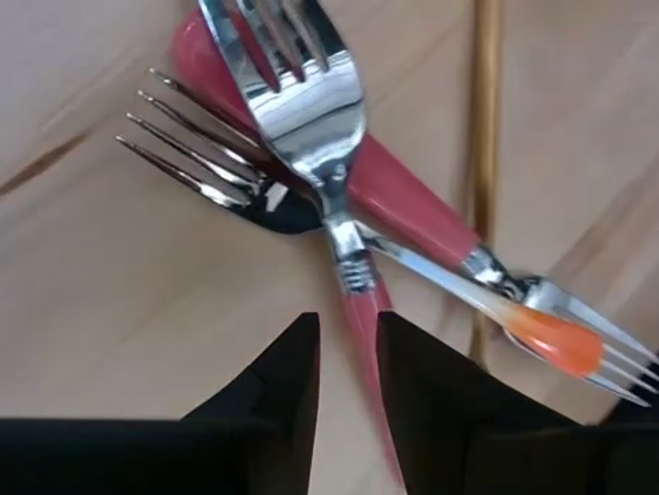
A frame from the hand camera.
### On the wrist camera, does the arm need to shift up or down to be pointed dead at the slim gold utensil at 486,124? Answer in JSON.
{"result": "up"}

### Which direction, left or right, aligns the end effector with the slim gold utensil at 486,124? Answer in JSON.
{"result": "right"}

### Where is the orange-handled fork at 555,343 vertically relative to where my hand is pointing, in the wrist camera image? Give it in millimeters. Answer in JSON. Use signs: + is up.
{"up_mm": -28}

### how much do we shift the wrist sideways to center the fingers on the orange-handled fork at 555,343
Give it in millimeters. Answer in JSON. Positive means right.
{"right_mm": 78}

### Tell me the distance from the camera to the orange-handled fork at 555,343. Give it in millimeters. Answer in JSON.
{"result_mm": 155}

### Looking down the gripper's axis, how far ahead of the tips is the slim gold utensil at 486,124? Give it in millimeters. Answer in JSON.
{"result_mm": 50}

